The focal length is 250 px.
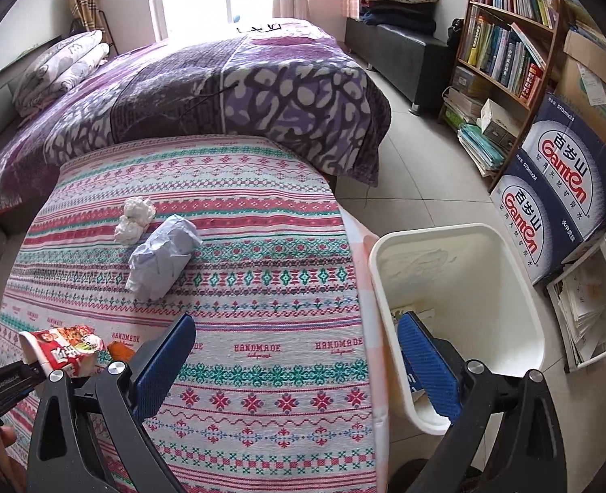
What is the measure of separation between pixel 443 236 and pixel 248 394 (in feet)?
0.907

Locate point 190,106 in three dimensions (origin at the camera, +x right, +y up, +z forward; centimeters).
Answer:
(-20.6, 25.8, 37.3)

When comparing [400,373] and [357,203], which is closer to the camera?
[400,373]

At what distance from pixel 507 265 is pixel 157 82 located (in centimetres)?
69.3

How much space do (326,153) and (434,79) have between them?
0.851 metres

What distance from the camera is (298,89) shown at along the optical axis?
0.376 m

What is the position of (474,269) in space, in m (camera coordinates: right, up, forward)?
(0.267, -0.035, 0.321)

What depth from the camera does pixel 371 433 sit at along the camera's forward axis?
154 mm

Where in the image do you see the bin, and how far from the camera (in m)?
(456, 318), 0.371 m

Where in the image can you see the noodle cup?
(65,348)

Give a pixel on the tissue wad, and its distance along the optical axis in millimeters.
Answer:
(135,219), 239 millimeters

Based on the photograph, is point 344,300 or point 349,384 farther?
point 344,300

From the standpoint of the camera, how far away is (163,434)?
5.72 inches

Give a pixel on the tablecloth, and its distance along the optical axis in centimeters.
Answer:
(233,265), 24.1 centimeters

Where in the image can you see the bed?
(201, 91)

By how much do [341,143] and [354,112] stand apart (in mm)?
65

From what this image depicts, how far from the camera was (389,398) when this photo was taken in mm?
180

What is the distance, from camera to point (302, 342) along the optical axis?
202mm

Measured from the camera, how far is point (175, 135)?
15.67 inches

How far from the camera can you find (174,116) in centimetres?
37.8

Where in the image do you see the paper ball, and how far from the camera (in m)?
[162, 257], 0.200 m

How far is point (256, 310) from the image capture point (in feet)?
0.702

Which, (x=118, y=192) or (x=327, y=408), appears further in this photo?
(x=118, y=192)
